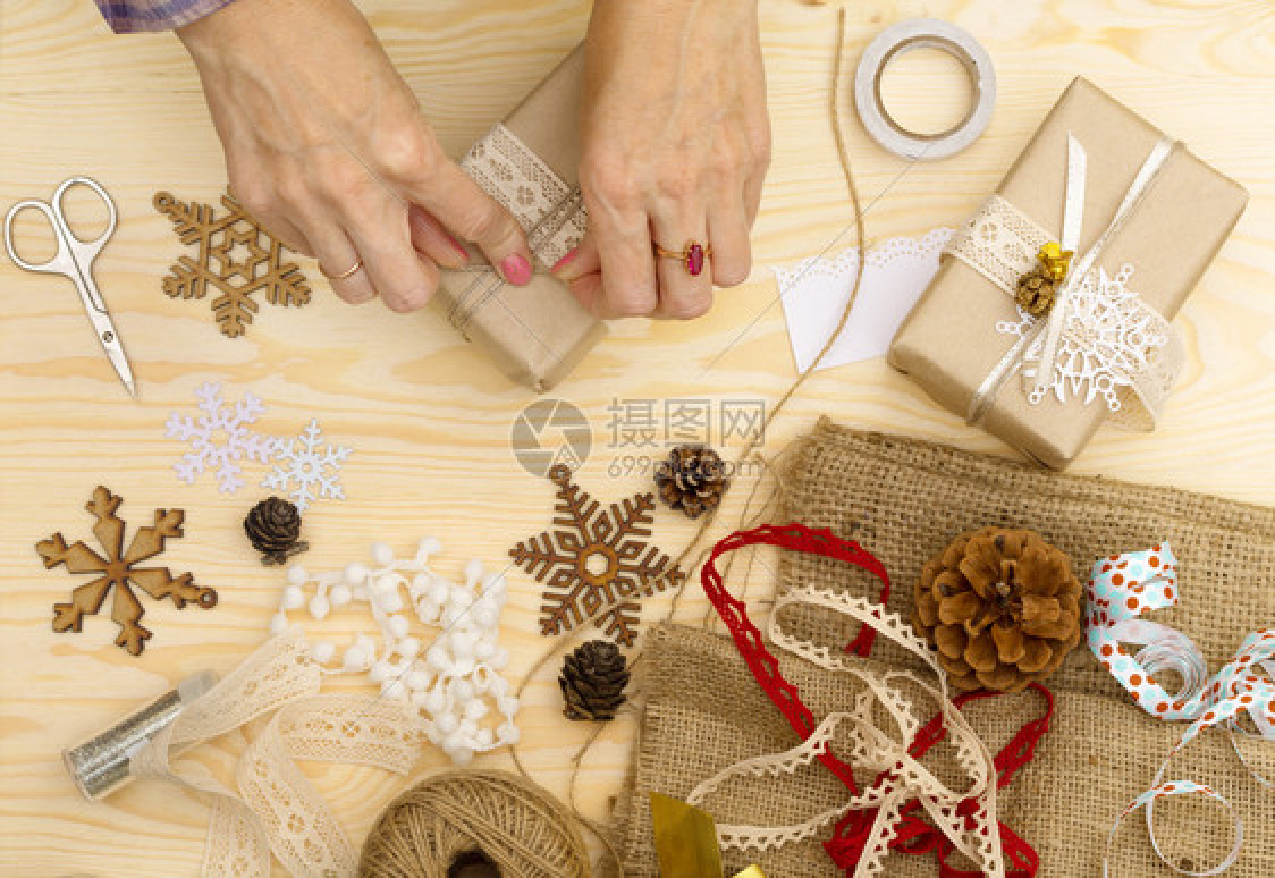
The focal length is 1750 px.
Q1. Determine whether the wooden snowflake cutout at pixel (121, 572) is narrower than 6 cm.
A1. nope

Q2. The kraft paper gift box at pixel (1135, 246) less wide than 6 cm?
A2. nope

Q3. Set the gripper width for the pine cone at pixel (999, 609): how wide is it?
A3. about 6.7 cm

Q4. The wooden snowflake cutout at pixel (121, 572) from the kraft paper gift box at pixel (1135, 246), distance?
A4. about 46.9 cm

